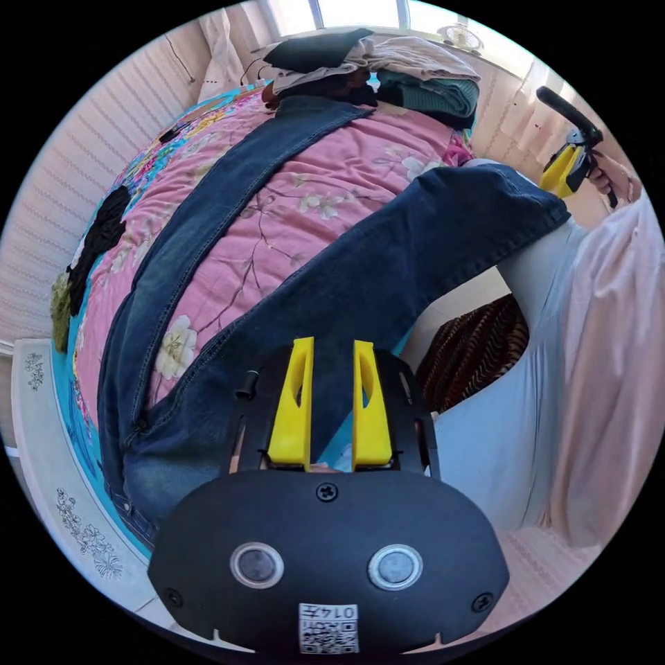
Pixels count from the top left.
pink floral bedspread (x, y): <312, 186>
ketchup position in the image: Not in the image.
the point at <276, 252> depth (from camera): 27.1 centimetres.
